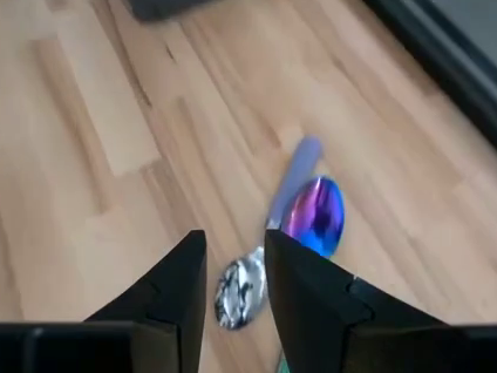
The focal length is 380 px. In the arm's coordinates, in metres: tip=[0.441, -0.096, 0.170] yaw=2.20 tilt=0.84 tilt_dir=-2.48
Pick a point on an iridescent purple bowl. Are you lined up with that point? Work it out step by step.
Iridescent purple bowl: at (315, 212)
Going straight down, the gripper lands at: (230, 321)
Offset right in the picture ≈ 0.061 m
Offset up in the picture ≈ 0.068 m
Picture right, in the arm's axes = (cos(yaw), sin(yaw)) = (cos(2.20), sin(2.20)) = (-0.589, 0.808)
Picture up, in the arm's axes = (-sin(yaw), cos(yaw)) = (-0.808, -0.589)
Move = offset right * picture right + offset up * picture up = 0.061 * (-0.589, 0.808) + 0.068 * (-0.808, -0.589) = (-0.091, 0.009) m
New position = tip + move = (0.441, -0.096) + (-0.091, 0.009) = (0.350, -0.087) m
Length of the move = sqrt((-0.091)^2 + 0.009^2) = 0.091 m
Lined up (within 0.02 m)? 0.091 >= 0.02, so no
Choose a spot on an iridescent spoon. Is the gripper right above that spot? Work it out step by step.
Iridescent spoon: at (243, 283)
Going straight down, the gripper lands at: (230, 321)
Offset right in the picture ≈ 0.010 m
Offset up in the picture ≈ 0.025 m
Picture right, in the arm's axes = (cos(yaw), sin(yaw)) = (cos(2.20), sin(2.20)) = (-0.589, 0.808)
Picture up, in the arm's axes = (-sin(yaw), cos(yaw)) = (-0.808, -0.589)
Move = offset right * picture right + offset up * picture up = 0.010 * (-0.589, 0.808) + 0.025 * (-0.808, -0.589) = (-0.026, -0.007) m
New position = tip + move = (0.441, -0.096) + (-0.026, -0.007) = (0.415, -0.103) m
Length of the move = sqrt((-0.026)^2 + (-0.007)^2) = 0.027 m
Lined up (within 0.02 m)? 0.027 >= 0.02, so no
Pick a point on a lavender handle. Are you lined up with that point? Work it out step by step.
Lavender handle: at (307, 153)
Going straight down, the gripper lands at: (230, 321)
Offset right in the picture ≈ 0.067 m
Offset up in the picture ≈ 0.129 m
Picture right, in the arm's axes = (cos(yaw), sin(yaw)) = (cos(2.20), sin(2.20)) = (-0.589, 0.808)
Picture up, in the arm's axes = (-sin(yaw), cos(yaw)) = (-0.808, -0.589)
Move = offset right * picture right + offset up * picture up = 0.067 * (-0.589, 0.808) + 0.129 * (-0.808, -0.589) = (-0.144, -0.022) m
New position = tip + move = (0.441, -0.096) + (-0.144, -0.022) = (0.297, -0.118) m
Length of the move = sqrt((-0.144)^2 + (-0.022)^2) = 0.146 m
Lined up (within 0.02 m)? 0.146 >= 0.02, so no
